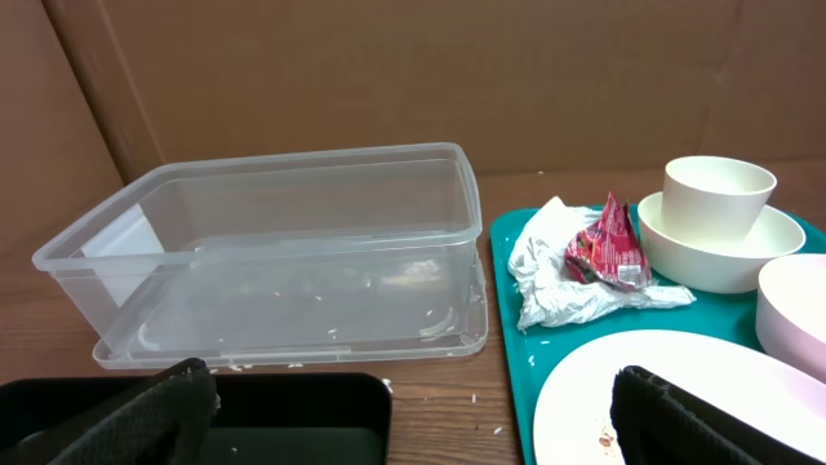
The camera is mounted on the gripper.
Say right or left: where is the large round white plate at (753,386) relative to the gripper jaws in the photo?
Answer: right
Select the object farther from the gripper's fingertips: the black tray at (293,419) or the white bowl at (793,277).
Answer: white bowl
Considering only the image's vertical axis, to reach the white bowl at (793,277), which way does the large round white plate at (753,386) need to move?
Answer: up
